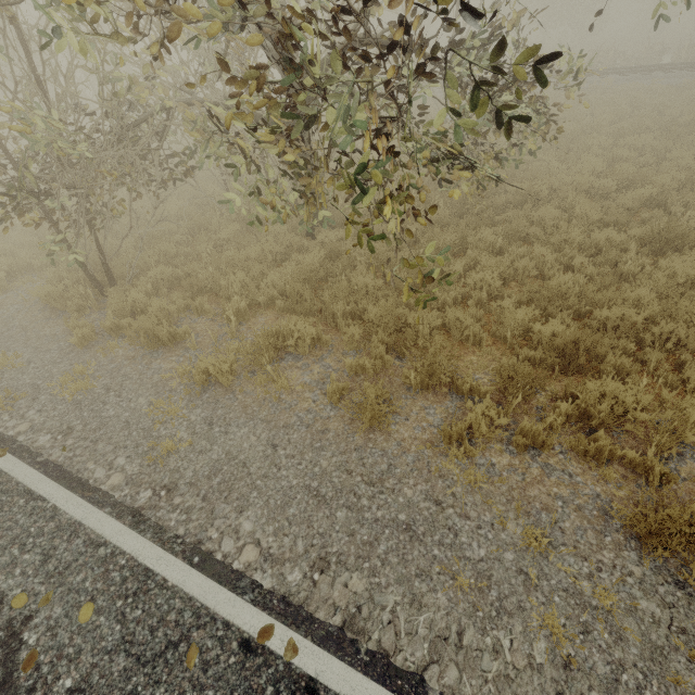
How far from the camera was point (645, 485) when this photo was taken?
351 cm

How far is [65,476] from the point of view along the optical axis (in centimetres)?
415

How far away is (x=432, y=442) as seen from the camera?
13.5 ft

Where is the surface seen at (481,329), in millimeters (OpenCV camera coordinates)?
(2111, -282, 5469)

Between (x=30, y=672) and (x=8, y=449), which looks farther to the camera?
(x=8, y=449)

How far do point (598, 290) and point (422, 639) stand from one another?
19.5 feet

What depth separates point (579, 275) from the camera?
19.8 ft

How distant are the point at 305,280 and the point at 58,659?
5651 mm

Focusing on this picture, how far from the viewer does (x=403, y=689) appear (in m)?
2.52

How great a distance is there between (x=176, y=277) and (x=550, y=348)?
748 cm

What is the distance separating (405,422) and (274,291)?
3886mm

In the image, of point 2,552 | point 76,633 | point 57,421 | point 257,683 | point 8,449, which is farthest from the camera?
point 57,421

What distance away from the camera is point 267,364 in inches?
207

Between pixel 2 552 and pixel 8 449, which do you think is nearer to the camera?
pixel 2 552

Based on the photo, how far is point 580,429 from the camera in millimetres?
4059

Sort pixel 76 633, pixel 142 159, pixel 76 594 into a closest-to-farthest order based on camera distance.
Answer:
pixel 76 633 → pixel 76 594 → pixel 142 159

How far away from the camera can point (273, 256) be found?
26.3ft

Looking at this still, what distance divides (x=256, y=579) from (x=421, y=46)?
4512 mm

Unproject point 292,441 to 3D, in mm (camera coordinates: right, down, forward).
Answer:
(-680, 1165, 4309)

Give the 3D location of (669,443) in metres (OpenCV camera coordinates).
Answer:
(3.32, 0.99, 3.59)

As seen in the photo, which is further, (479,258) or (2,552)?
(479,258)

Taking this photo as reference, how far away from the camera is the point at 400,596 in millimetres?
3021

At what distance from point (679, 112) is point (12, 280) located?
893 inches
